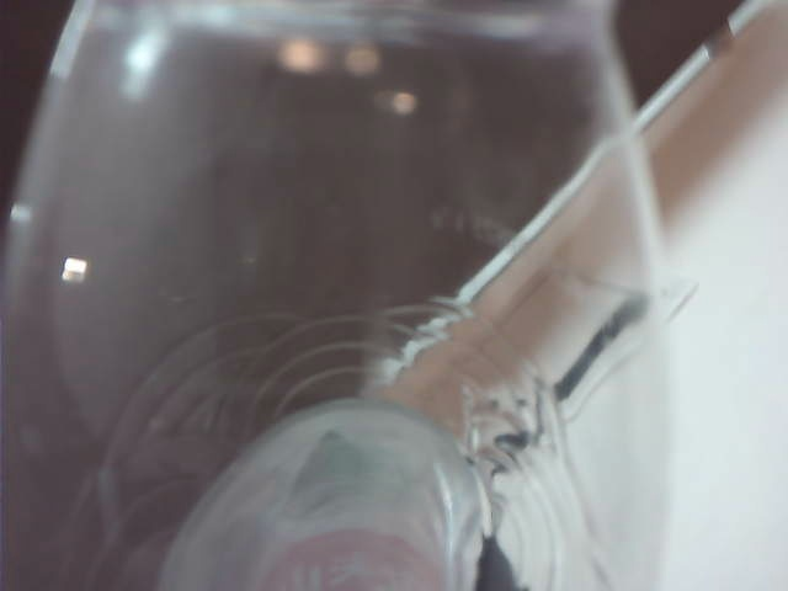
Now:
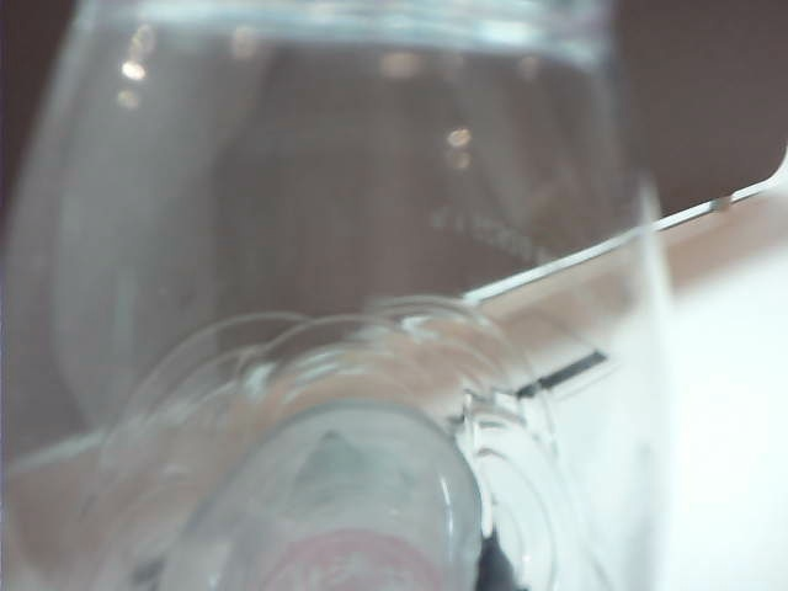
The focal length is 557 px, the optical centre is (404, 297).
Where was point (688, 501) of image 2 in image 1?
out of view
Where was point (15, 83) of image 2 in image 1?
out of view
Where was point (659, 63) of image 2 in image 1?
out of view
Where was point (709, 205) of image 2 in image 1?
[706, 51]
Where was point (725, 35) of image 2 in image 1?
out of view
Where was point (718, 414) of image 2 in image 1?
out of view
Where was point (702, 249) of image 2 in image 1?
[720, 111]
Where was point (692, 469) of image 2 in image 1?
out of view
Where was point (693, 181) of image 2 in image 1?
[676, 39]
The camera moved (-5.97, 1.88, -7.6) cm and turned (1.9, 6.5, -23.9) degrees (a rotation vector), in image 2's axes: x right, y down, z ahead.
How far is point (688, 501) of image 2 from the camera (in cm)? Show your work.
Match in image 1: out of view, so can't triangulate
Depth ≈ 32.5 cm
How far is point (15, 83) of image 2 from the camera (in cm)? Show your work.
Match in image 1: out of view, so can't triangulate
Depth ≈ 28.8 cm
